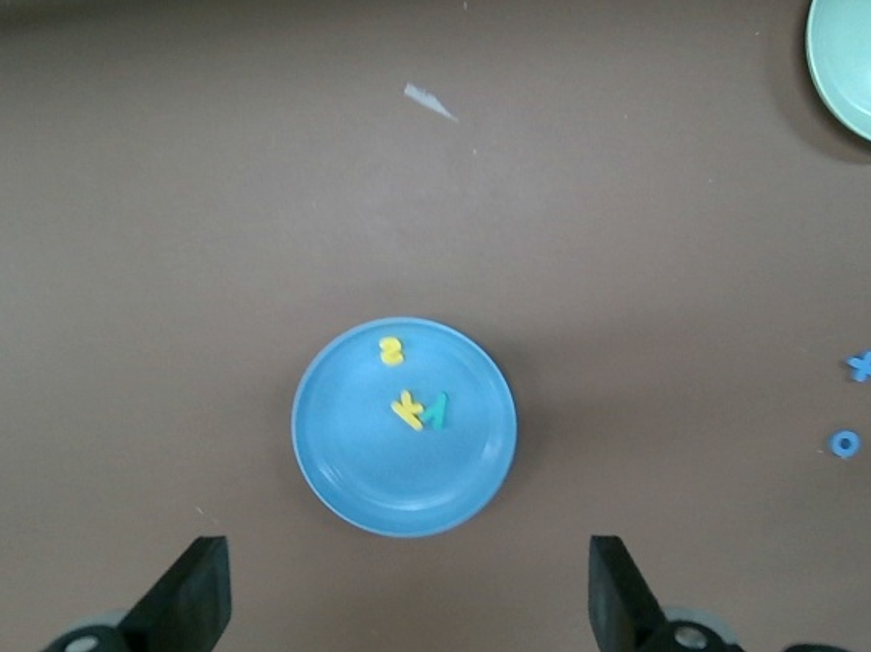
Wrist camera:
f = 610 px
[request] I need the approach-axis distance from the fingertips to the blue plate at pixel (404,429). Use a full sentence.
[reply] To be level with the blue plate at pixel (404,429), the gripper must still advance 39 centimeters.
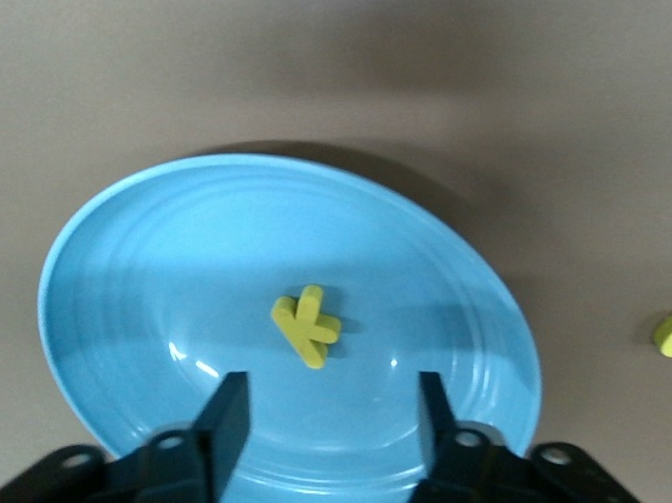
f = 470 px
[request] I need the approach-axis distance from the fingertips to the blue plate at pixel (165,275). Use a full sentence.
[reply] To be level with the blue plate, the gripper must still advance 3 centimeters.
